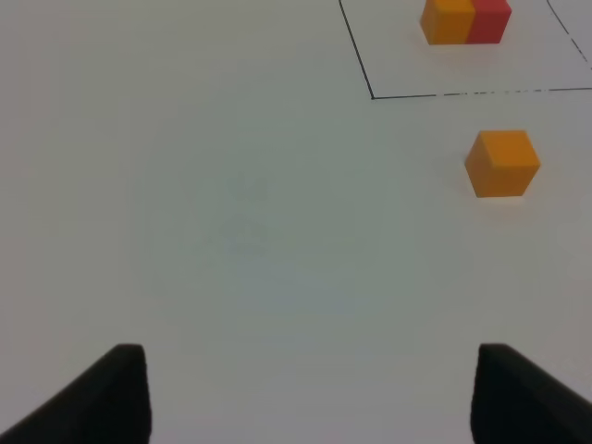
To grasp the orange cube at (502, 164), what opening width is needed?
62 millimeters
